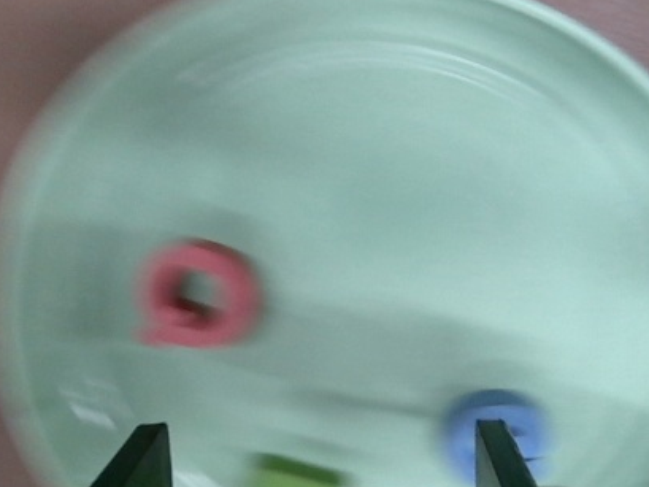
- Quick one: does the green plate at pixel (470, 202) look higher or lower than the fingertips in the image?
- Higher
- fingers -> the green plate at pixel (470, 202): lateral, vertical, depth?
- Right by 40 millimeters, up by 63 millimeters and forward by 11 millimeters
